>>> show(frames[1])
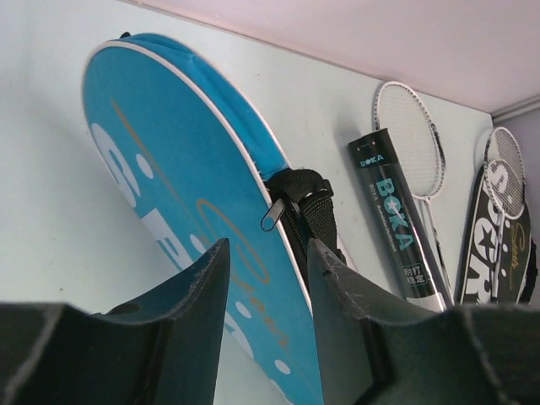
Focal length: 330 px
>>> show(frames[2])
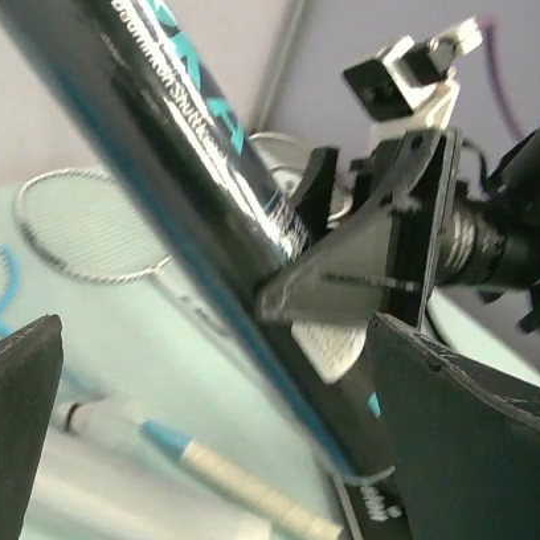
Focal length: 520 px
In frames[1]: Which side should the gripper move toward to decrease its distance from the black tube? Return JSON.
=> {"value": "right"}
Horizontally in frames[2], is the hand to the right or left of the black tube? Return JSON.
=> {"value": "right"}
